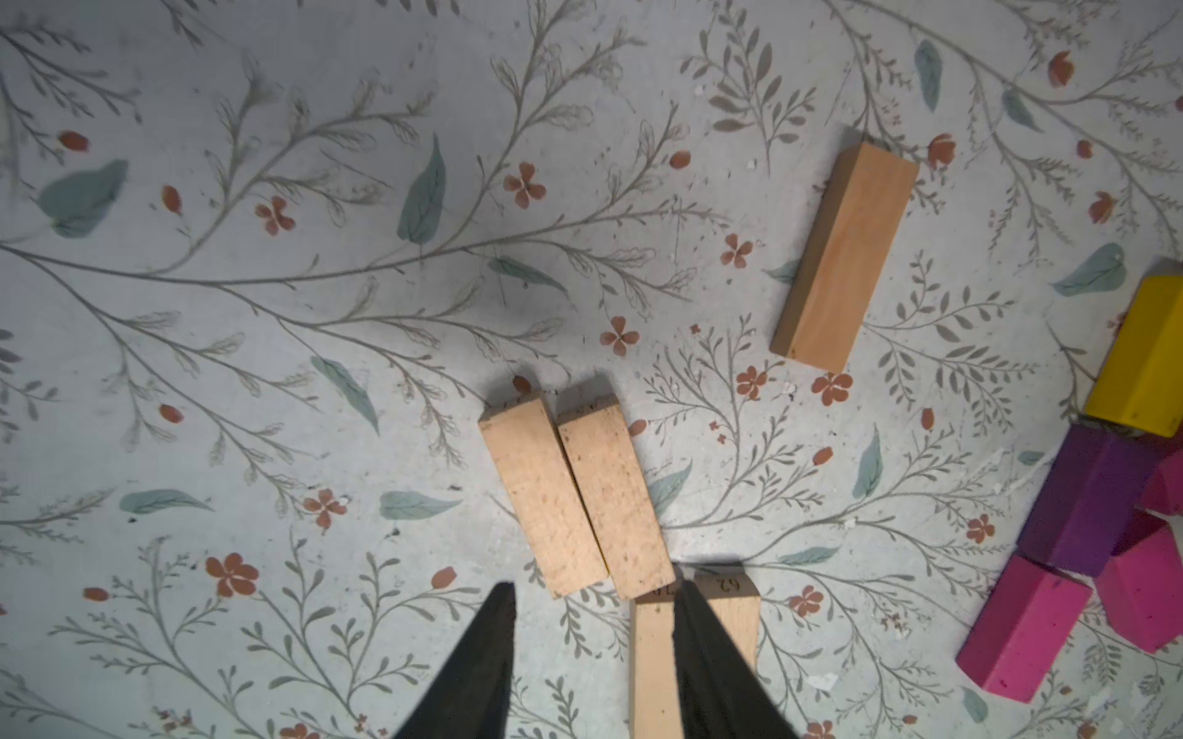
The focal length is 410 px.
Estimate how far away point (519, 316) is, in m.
0.156
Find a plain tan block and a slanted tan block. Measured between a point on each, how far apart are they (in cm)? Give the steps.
Plain tan block: at (524, 444), depth: about 15.0 cm
Slanted tan block: at (864, 201), depth: about 14.8 cm
Difference in the image plane: about 14.7 cm
Depth difference = 15.0 - 14.8 = 0.2 cm
Total distance = sqrt(difference in the image plane^2 + depth difference^2) = sqrt(14.7^2 + 0.2^2) = 14.7 cm
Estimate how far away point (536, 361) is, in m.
0.160
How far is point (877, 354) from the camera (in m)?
0.172
